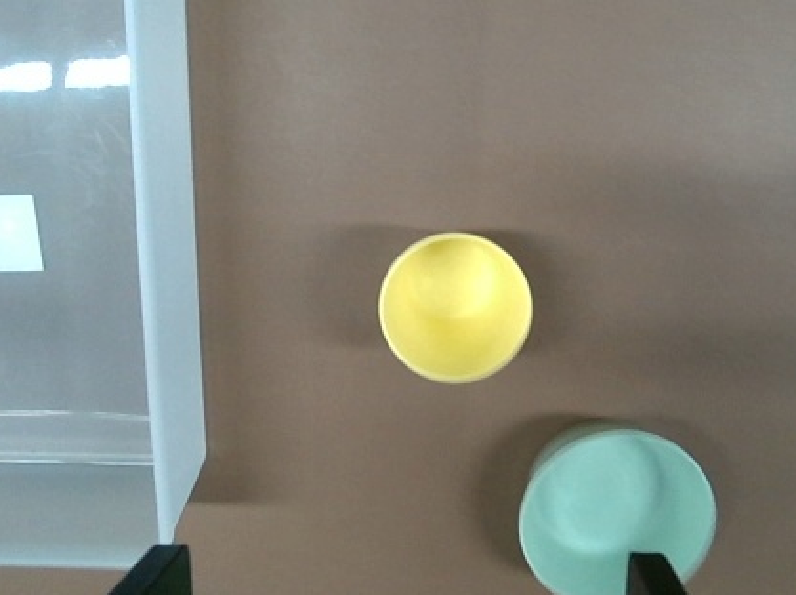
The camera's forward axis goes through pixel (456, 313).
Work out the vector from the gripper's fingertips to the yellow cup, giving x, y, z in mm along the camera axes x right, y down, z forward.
(11, -74, 284)
